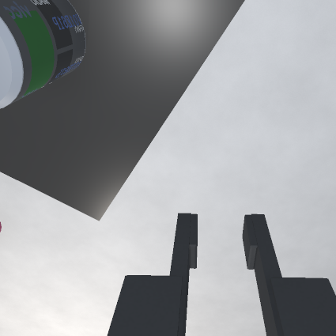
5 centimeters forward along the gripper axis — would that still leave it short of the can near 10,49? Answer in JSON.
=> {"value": true}
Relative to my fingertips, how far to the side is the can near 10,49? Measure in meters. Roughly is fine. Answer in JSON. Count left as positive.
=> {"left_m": 0.12}
